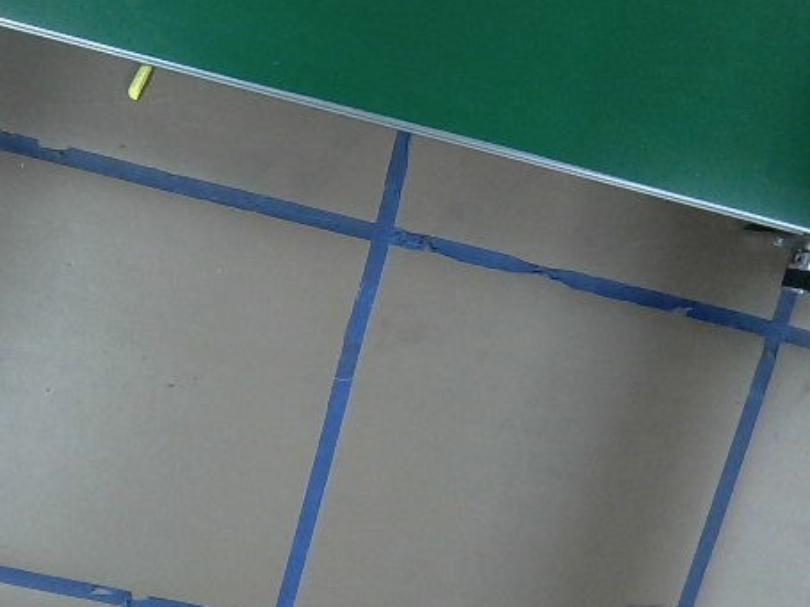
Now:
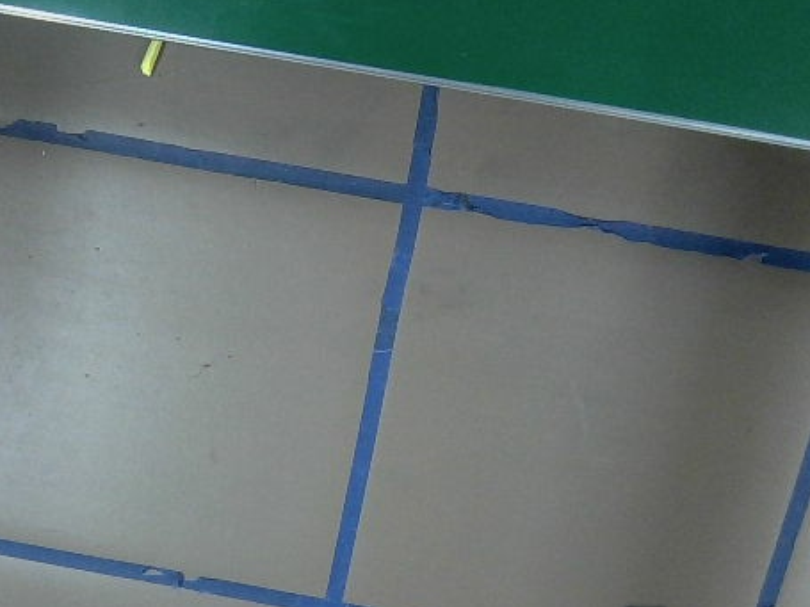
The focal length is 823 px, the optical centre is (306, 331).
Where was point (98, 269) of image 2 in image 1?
[69, 284]
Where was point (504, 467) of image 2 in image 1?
[450, 494]
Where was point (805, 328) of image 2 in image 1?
[721, 376]
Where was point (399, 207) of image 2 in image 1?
[367, 243]
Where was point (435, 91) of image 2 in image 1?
[406, 137]
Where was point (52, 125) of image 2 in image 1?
[33, 139]
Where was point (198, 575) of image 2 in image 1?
[146, 595]
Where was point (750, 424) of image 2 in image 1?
[670, 462]
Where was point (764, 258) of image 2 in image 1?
[689, 312]
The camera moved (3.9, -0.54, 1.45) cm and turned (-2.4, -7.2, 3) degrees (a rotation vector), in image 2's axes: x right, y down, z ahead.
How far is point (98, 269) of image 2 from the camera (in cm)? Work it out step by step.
Same point in image 1: (69, 284)
Lens distortion: small
Without the rotation = (69, 284) rotated by (2.4, 7.2, -3) degrees = (174, 261)
Shift in x = 174 - 98 = 76 px
Pixels from centre = 174 - 306 = -132 px
Depth = (focal length * move right - pixels from centre * move ahead) / shift = (823 * 3.9 - (-132) * 1.45) / 76 = (3209.7 - (-191.4)) / 76 = 3401.1 / 76 = 44.8 cm
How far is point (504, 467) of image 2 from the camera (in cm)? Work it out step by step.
Same point in image 1: (450, 494)
Lens distortion: small
Without the rotation = (450, 494) rotated by (2.4, 7.2, -3) degrees = (566, 452)
Shift in x = 566 - 504 = 62 px
Pixels from centre = 566 - 306 = 260 px
Depth = (focal length * move right - pixels from centre * move ahead) / shift = (823 * 3.9 - 260 * 1.45) / 62 = (3209.7 - 377) / 62 = 2832.7 / 62 = 45.7 cm
